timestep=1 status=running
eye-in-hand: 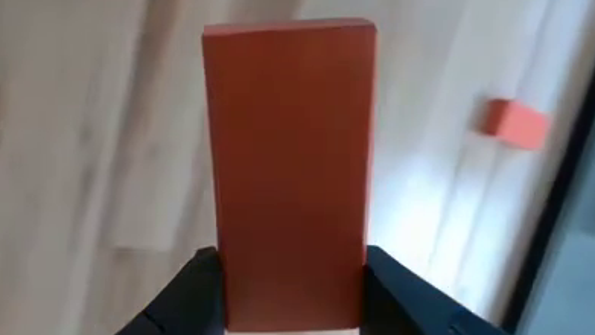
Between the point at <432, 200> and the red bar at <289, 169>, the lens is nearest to the red bar at <289, 169>.
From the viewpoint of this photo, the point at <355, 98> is 8.5 cm away.
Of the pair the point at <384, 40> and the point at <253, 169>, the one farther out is the point at <384, 40>.
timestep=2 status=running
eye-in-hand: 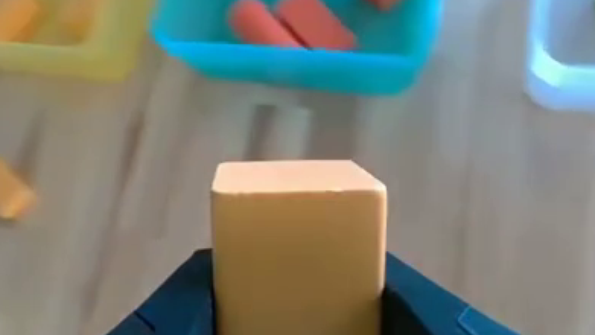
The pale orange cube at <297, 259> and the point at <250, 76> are 30.1 cm apart.
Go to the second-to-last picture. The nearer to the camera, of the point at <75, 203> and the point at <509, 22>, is the point at <75, 203>.
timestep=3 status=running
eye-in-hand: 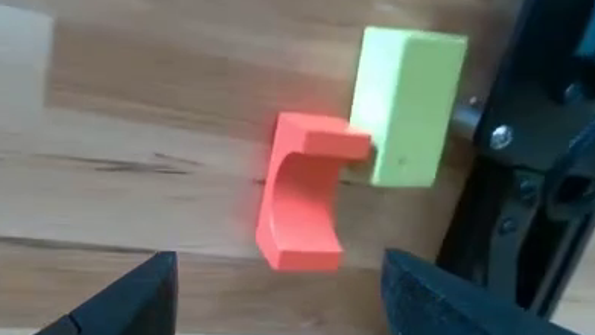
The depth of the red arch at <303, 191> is 21.8 cm.
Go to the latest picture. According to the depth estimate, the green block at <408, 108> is 20.3 cm from the camera.
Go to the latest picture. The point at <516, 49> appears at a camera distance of 21.8 cm.
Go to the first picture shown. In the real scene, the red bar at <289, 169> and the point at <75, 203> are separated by 18.8 cm, point to point.
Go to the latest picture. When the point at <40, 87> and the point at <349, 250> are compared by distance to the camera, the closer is the point at <40, 87>.
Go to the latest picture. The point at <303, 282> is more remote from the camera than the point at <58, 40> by 7.9 cm.
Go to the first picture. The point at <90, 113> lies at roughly 23.3 cm from the camera.
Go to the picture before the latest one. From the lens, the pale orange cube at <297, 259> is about 8.5 cm away.
